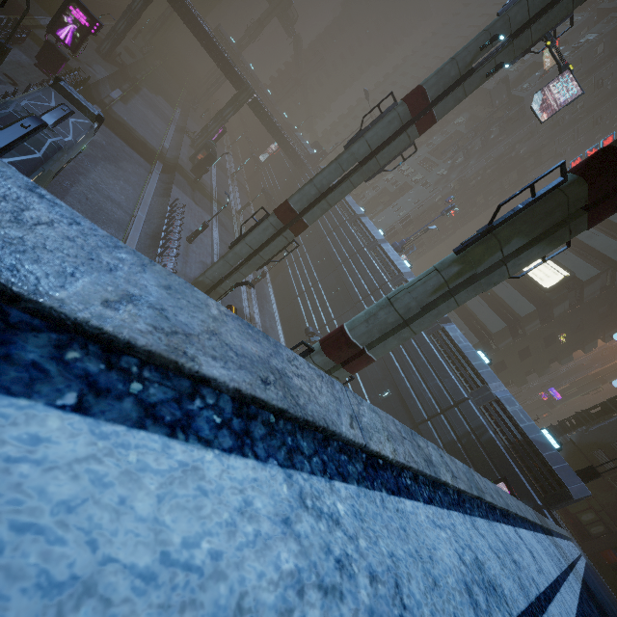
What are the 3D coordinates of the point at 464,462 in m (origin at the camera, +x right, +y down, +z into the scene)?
(8.82, 8.71, 17.48)

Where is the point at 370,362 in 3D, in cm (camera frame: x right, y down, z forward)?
(238, 204, 1179)

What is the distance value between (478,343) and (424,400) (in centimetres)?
1539

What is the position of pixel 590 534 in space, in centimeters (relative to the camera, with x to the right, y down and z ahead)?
(2001, 1604, 2189)

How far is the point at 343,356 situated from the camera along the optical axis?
36.6ft

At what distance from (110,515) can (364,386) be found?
24887 mm

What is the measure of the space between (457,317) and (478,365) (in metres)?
15.4

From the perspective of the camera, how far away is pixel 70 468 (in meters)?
0.42

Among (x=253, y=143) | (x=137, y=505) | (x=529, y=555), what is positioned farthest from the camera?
(x=253, y=143)

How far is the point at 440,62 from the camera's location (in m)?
70.7

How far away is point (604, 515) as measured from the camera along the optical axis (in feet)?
71.9

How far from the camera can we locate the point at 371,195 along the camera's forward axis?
6009 cm

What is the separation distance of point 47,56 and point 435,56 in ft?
266

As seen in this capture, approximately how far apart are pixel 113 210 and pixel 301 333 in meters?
18.9

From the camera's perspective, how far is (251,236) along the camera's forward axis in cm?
1908

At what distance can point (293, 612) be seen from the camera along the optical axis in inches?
20.8

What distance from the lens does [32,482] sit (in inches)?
14.7

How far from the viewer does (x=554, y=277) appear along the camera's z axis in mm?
29938

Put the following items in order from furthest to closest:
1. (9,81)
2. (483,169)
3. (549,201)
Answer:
(483,169), (9,81), (549,201)

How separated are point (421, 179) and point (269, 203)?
2719cm

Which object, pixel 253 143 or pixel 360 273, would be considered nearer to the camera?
pixel 360 273

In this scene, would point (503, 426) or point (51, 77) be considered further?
point (51, 77)
